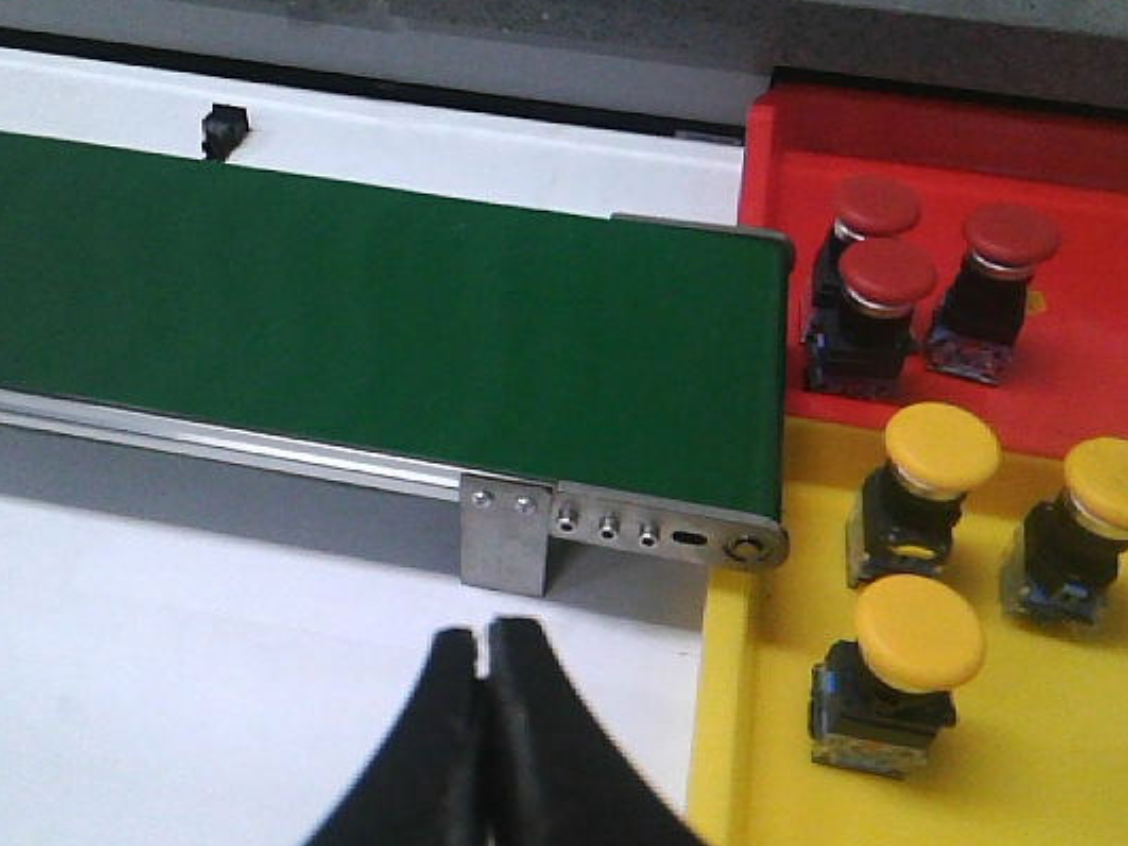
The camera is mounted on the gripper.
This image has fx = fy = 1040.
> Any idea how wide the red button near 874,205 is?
3.4 cm
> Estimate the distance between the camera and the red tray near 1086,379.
48.5 cm
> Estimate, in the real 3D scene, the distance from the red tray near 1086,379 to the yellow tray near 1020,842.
23.2 cm
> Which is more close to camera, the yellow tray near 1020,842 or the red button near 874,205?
the yellow tray
